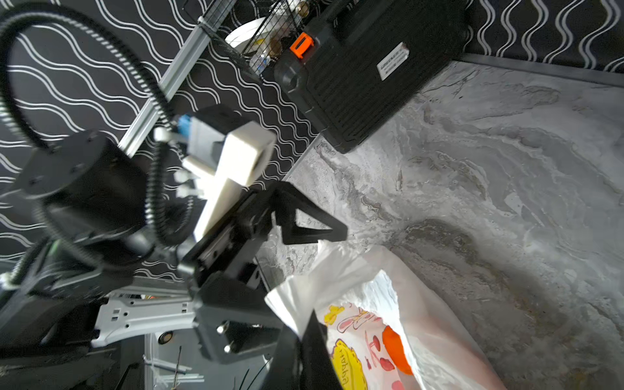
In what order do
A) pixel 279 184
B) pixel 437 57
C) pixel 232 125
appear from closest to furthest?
1. pixel 232 125
2. pixel 279 184
3. pixel 437 57

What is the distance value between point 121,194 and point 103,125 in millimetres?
403

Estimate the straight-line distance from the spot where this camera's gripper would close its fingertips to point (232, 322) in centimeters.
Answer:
8.2

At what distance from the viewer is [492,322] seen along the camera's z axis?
1.064ft

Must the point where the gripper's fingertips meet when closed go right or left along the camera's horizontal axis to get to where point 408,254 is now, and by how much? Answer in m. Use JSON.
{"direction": "right", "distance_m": 0.205}

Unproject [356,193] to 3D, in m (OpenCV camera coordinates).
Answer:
(0.133, 0.006, 0.541)

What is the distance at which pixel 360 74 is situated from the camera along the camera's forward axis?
17.54 inches

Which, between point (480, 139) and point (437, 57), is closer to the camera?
point (480, 139)

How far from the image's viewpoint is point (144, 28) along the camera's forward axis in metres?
0.405

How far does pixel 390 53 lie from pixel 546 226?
37.9cm

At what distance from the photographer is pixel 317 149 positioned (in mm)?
680

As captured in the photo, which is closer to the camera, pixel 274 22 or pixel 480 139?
pixel 274 22

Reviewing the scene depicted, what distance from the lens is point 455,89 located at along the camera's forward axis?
1.609 ft

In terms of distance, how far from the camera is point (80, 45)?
0.375m

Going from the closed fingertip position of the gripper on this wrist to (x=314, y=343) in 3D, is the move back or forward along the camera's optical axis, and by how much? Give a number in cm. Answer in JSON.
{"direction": "back", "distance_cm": 2.5}

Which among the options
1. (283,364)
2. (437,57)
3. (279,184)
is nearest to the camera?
(283,364)

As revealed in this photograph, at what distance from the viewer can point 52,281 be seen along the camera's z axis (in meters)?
0.182

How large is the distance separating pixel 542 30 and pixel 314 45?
0.412 meters

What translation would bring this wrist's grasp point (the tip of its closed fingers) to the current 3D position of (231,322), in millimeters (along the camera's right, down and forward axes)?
(-49, 34, 55)

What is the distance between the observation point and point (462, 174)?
419 millimetres

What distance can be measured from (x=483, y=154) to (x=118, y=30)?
0.700 meters

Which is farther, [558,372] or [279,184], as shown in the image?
[558,372]

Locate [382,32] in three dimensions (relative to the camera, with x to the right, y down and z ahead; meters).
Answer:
(0.149, -0.275, 0.406)

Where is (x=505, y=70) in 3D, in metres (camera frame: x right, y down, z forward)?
(0.413, -0.228, 0.442)

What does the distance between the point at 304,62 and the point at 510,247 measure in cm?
44.3

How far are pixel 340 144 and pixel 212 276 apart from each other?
0.472m

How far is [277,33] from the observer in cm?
39.2
